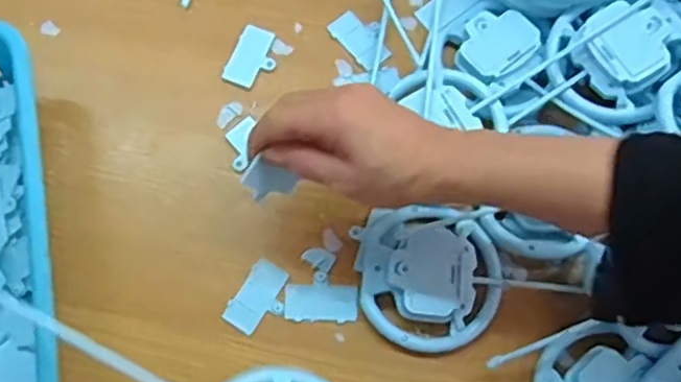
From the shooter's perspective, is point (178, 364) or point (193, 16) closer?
point (178, 364)

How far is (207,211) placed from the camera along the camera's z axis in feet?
1.761

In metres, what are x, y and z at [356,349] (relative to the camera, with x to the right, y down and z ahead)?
(0.012, 0.114, 0.501)

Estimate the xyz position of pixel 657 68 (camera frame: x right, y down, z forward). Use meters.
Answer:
(0.225, -0.087, 0.499)

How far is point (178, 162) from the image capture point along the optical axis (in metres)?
0.550

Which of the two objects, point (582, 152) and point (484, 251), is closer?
point (582, 152)

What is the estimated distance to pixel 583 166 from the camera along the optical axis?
1.210 feet

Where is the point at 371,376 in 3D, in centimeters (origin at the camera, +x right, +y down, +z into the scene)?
(2.2, 13.2, 49.5)

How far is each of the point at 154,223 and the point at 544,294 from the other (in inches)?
11.71

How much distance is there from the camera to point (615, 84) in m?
0.508

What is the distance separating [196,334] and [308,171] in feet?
0.545

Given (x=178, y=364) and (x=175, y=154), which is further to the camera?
(x=175, y=154)

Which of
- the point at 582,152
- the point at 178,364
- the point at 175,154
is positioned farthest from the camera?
the point at 175,154

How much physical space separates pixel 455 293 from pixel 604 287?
4.55 inches

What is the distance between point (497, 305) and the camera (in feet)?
1.655

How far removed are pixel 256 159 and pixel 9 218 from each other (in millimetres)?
197

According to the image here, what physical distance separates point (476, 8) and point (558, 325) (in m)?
0.255

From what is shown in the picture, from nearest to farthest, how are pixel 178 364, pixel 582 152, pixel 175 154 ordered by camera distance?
pixel 582 152, pixel 178 364, pixel 175 154

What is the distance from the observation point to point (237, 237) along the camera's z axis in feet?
1.734

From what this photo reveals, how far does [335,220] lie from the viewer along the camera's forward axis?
529 millimetres

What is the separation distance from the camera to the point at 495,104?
524 millimetres

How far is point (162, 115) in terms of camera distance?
559 mm

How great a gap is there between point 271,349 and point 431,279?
124mm
